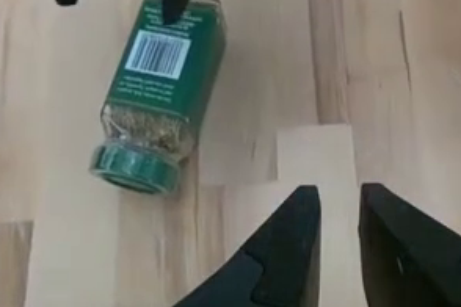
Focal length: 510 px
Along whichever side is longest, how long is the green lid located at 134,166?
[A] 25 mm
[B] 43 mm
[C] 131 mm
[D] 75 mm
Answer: [B] 43 mm
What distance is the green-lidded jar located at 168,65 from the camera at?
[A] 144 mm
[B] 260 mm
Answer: [B] 260 mm
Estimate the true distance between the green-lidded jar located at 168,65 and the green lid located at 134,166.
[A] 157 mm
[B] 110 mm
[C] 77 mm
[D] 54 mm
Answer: [D] 54 mm
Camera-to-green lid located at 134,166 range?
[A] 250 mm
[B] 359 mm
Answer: [A] 250 mm
